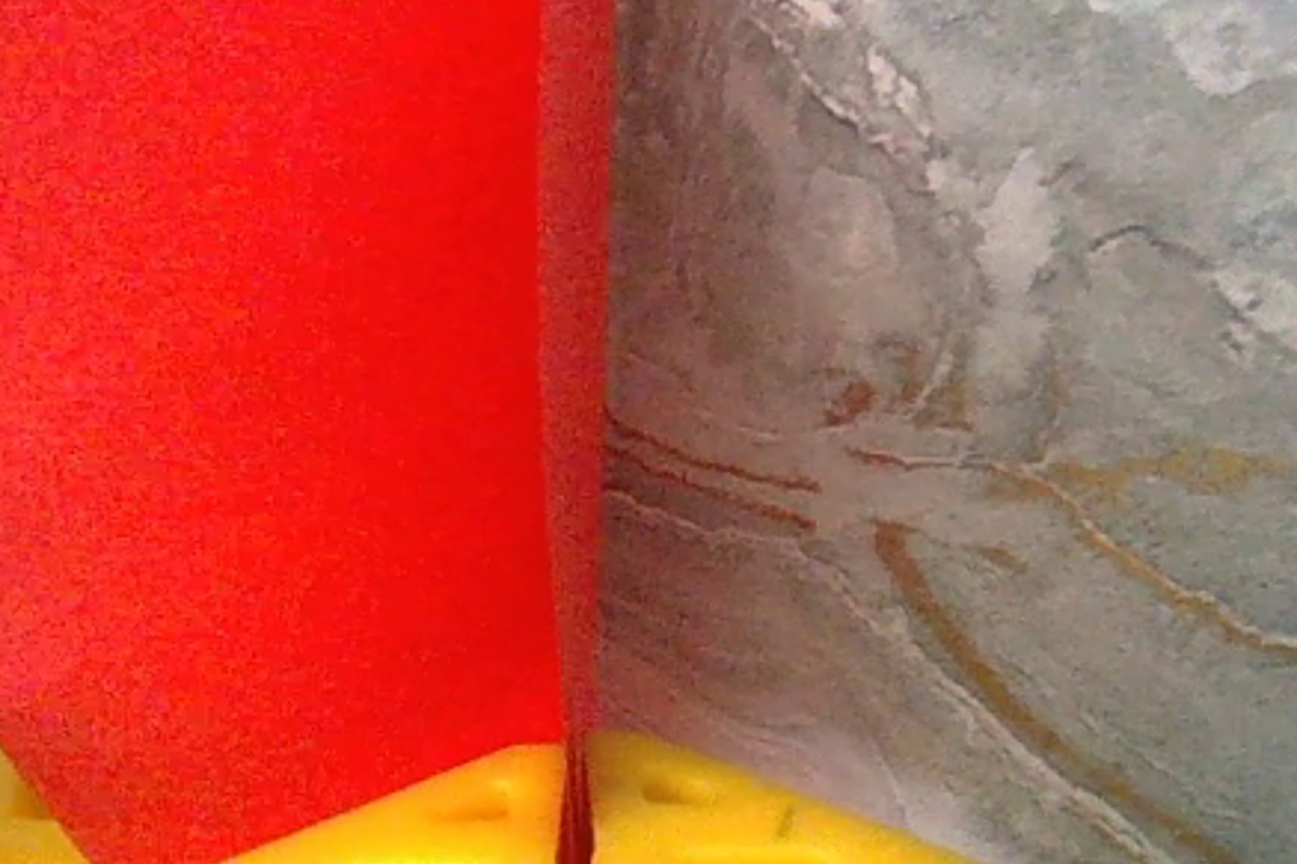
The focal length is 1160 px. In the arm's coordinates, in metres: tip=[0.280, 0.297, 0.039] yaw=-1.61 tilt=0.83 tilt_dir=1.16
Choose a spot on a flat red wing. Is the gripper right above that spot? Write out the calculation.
Flat red wing: pixel (206, 295)
Going straight down, the gripper lands at: (749, 699)
Offset right in the image ~ -0.016 m
Offset up in the image ~ 0.041 m
Image right, in the arm's axes = (cos(yaw), sin(yaw)) = (cos(-1.61), sin(-1.61)) = (-0.039, -0.999)
Image up, in the arm's axes = (-sin(yaw), cos(yaw)) = (0.999, -0.039)
Move = offset right * image right + offset up * image up = -0.016 * (-0.039, -0.999) + 0.041 * (0.999, -0.039) = (0.042, 0.014) m
Goal = tip + move = (0.280, 0.297) + (0.042, 0.014) = (0.322, 0.311) m
Distance to move = sqrt(0.042**2 + 0.014**2) = 0.044 m
Lined up (within 0.02 m)? 0.044 >= 0.02, so no
